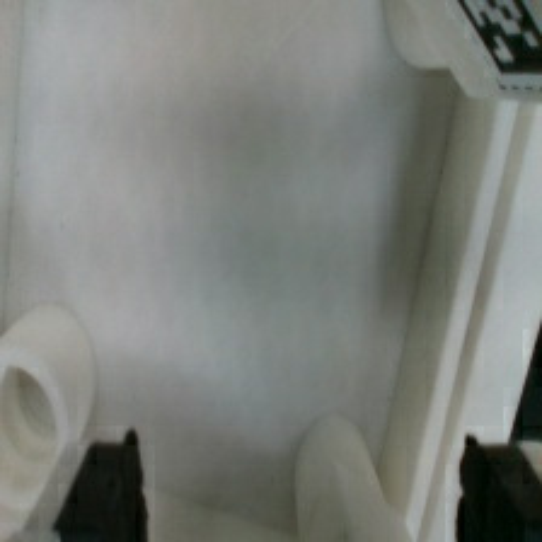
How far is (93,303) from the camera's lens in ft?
0.478

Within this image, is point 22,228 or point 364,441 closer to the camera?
point 22,228

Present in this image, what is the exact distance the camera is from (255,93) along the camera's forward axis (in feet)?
0.454

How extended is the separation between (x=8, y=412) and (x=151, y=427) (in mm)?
51

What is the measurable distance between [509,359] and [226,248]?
0.104 metres

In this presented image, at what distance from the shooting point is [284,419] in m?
0.160

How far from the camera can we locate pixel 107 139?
0.137 metres

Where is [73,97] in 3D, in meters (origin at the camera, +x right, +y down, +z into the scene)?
(-0.070, -0.033, 0.134)

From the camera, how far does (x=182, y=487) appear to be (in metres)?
0.160

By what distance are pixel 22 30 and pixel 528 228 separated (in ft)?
0.568

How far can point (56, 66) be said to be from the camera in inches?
5.19

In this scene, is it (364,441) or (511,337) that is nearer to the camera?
(511,337)

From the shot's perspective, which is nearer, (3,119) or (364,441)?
(3,119)

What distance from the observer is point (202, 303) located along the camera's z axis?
14.9 centimetres

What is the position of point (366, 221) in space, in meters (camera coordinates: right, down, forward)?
(0.036, -0.010, 0.149)

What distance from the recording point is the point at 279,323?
15.3 cm

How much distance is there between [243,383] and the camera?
6.13 inches

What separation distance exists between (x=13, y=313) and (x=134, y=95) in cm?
6.6

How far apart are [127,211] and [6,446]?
0.065 metres

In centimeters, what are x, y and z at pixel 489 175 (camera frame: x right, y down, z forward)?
(7.0, -1.7, 12.5)

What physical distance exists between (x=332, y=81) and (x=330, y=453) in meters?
0.079
